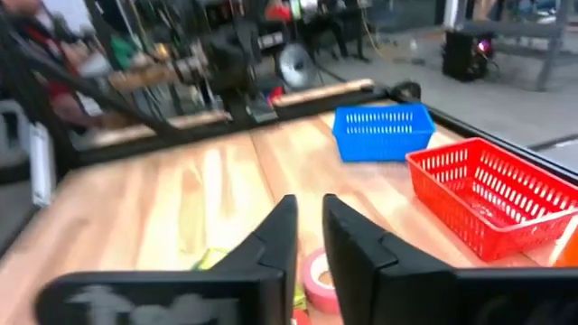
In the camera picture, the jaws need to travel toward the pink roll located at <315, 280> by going down.
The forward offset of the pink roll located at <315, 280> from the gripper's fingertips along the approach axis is 12.6 centimetres.
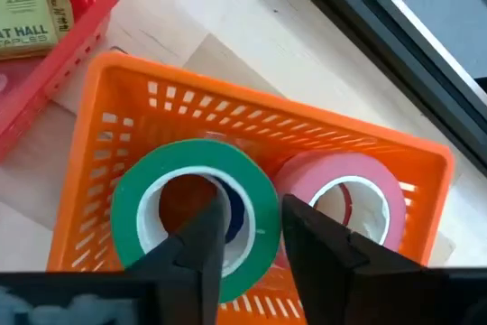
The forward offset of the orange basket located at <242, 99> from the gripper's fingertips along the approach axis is 1.4 centimetres.
